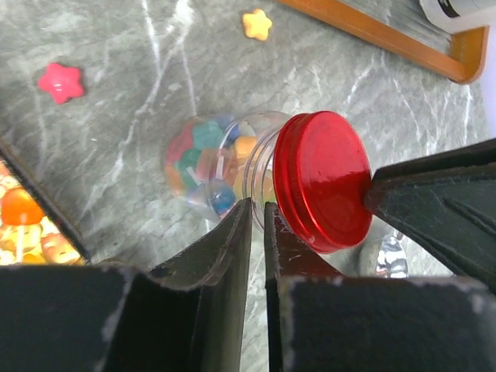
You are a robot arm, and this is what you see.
Q: To pick up the yellow star, how wide is it across?
A: 2.1 cm.
Q: Figure out whether the yellow star or the jar near (303, 162) is nearer the camera.
A: The jar.
Q: From this vantage point, how far off is the red lid?
A: 15.1 cm.
